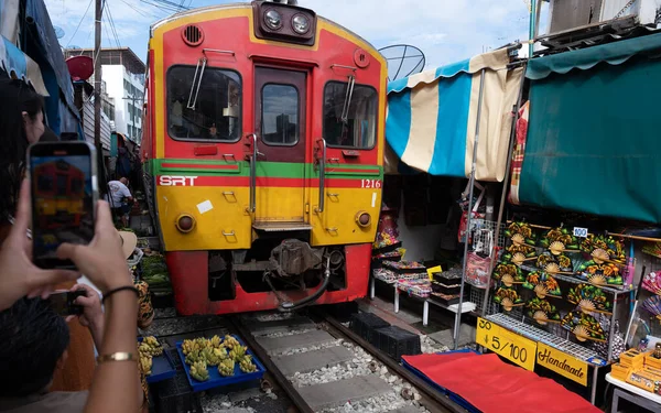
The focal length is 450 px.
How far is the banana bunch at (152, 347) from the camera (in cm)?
377.6
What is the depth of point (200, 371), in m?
3.635
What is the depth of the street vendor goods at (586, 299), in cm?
384.0
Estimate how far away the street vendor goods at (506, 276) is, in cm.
457.2
